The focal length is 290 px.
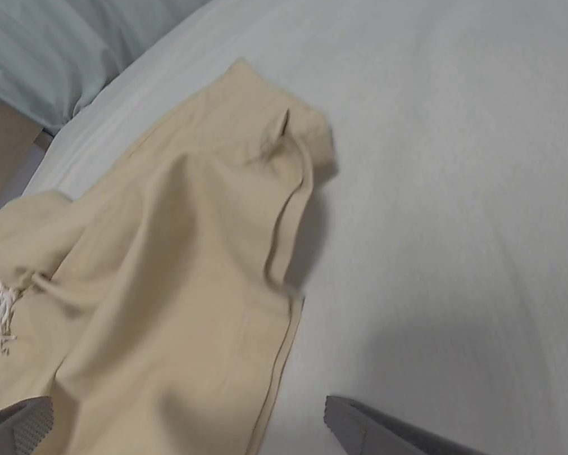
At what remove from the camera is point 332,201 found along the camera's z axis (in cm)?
14.7

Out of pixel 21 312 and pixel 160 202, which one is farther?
pixel 21 312

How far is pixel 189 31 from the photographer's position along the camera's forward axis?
0.648m

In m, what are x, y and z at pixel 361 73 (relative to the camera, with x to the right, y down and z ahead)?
(0.056, -0.102, 0.191)

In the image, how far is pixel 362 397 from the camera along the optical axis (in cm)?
9.5

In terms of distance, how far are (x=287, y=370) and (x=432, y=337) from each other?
5.5 centimetres

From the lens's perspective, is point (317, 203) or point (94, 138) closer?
point (317, 203)

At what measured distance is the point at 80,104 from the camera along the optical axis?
1.008 metres

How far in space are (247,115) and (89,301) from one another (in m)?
0.182

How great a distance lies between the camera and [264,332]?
124 millimetres

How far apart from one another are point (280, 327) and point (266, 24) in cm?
38.4

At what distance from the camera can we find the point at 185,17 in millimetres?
902

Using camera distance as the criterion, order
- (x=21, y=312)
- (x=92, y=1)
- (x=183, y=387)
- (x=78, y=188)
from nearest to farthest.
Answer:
(x=183, y=387)
(x=21, y=312)
(x=78, y=188)
(x=92, y=1)

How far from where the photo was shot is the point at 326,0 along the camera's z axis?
0.993 feet

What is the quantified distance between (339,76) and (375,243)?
0.440ft

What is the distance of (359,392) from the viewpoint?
9.6cm

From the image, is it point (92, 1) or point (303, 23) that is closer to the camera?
point (303, 23)

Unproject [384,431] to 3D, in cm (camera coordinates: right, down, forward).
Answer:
(2.9, 4.9, 6.5)

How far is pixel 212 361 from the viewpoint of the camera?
12.5cm

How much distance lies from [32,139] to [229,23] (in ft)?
3.620

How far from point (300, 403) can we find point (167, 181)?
10.4cm

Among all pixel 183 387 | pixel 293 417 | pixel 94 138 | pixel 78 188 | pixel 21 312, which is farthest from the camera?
pixel 94 138

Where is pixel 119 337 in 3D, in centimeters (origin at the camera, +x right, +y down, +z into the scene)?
(-8.2, 5.7, 12.6)
